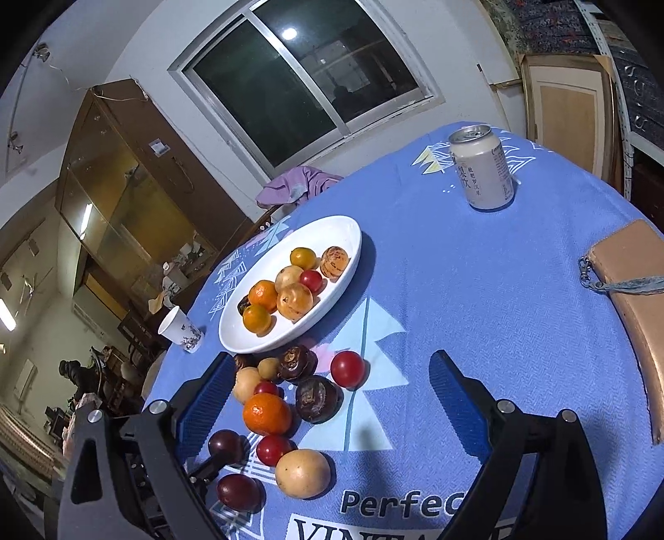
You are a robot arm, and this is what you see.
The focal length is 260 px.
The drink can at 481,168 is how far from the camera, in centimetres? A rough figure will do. 22 centimetres
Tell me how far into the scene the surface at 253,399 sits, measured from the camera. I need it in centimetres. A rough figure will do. 20 centimetres
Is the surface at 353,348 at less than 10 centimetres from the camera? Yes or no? no
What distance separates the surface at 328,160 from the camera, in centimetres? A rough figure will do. 132 centimetres
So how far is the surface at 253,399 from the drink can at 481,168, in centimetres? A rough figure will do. 32 centimetres
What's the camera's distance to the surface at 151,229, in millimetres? 1324 millimetres
